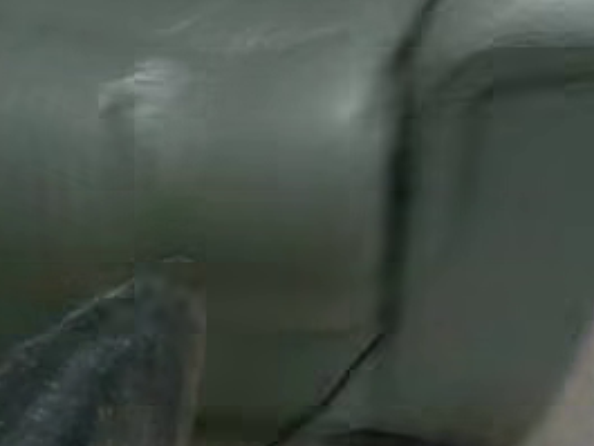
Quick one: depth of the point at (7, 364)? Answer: 7.9cm.
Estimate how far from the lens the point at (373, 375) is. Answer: 85.5cm.
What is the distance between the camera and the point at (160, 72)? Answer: 80.9cm.
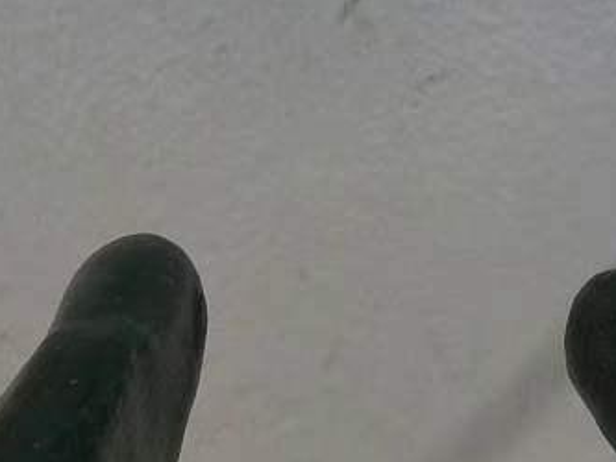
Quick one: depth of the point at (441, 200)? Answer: 24.8cm.
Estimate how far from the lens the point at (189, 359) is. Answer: 9.8cm.
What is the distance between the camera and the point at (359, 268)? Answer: 26.4cm.
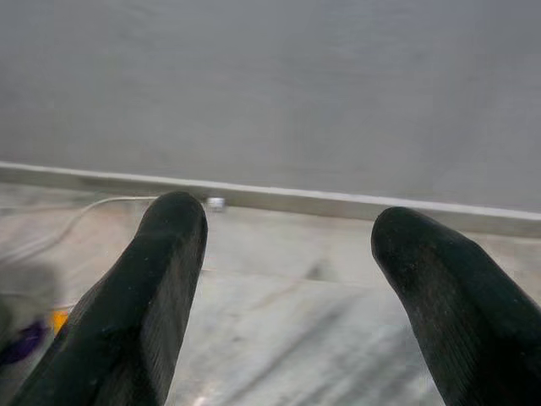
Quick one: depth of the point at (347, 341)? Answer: 74.1cm.
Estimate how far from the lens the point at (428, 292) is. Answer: 7.6cm.
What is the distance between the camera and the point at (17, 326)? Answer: 76.2cm.
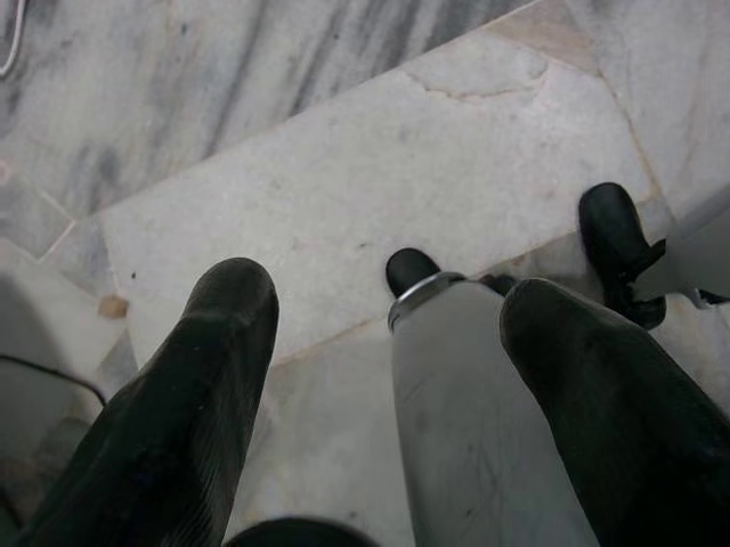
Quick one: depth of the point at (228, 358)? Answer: 6.8cm.
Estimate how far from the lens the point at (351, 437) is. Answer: 63.7cm.
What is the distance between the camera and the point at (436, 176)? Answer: 60.6cm.
